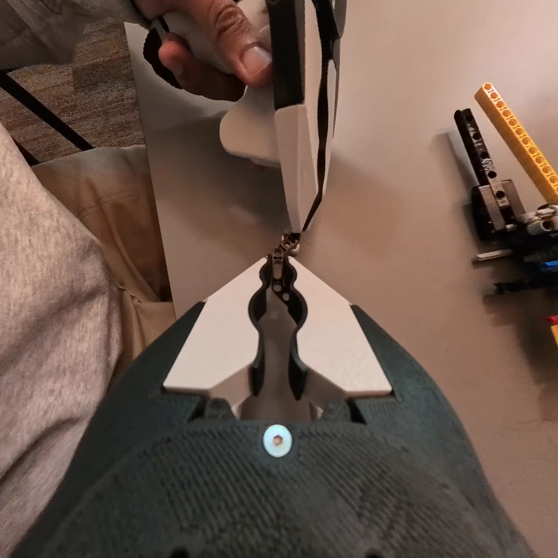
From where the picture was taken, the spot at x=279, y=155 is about 0.126 meters away.
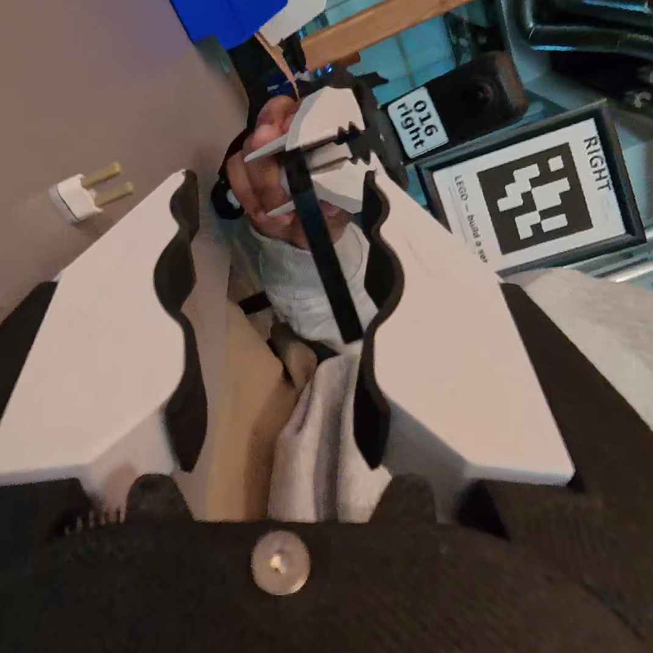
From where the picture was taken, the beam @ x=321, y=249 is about 0.163 meters away.
